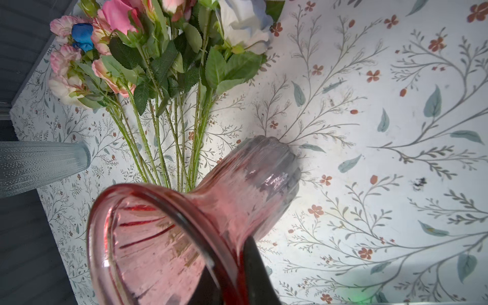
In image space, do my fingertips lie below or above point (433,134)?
Below.
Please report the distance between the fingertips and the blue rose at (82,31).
About 43.8 centimetres.
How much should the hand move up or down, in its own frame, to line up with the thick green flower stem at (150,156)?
Down by 8.5 centimetres.
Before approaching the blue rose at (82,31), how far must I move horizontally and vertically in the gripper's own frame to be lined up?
Left by 27.8 centimetres / up by 12.8 centimetres.
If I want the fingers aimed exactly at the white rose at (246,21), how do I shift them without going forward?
Right by 1.6 centimetres / up by 12.1 centimetres.
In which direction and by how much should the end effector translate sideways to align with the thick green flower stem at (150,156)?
Left by 17.2 centimetres.
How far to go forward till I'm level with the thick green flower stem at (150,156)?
About 25.0 centimetres.
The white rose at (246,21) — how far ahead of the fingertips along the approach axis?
About 17.6 centimetres.
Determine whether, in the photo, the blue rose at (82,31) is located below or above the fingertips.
Above.
